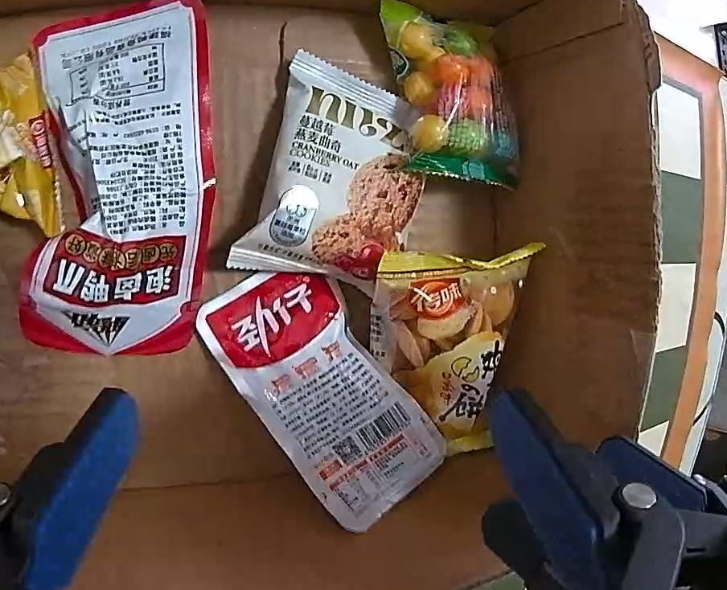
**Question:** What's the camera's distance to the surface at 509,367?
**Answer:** 0.255 metres

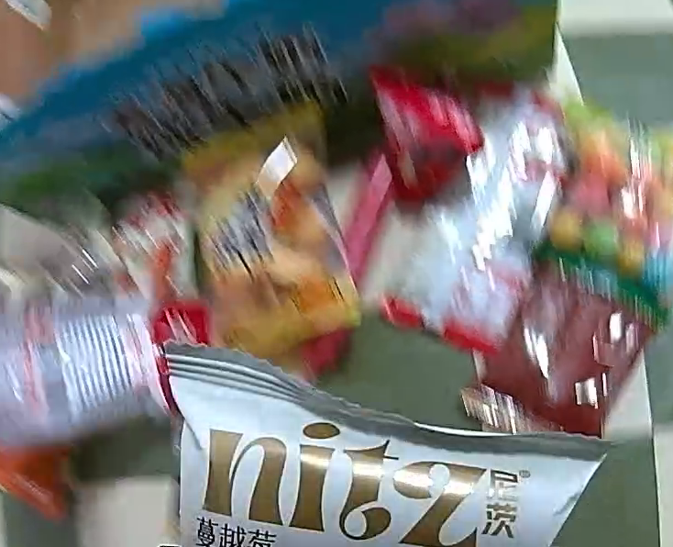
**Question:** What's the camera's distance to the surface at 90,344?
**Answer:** 0.268 metres

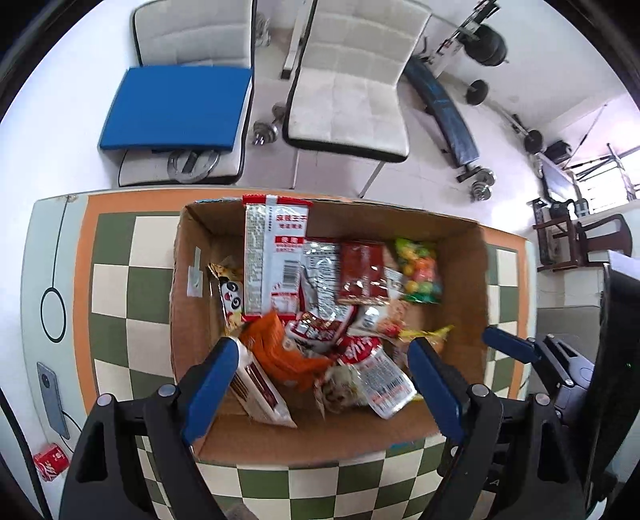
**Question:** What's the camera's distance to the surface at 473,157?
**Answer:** 1.179 metres

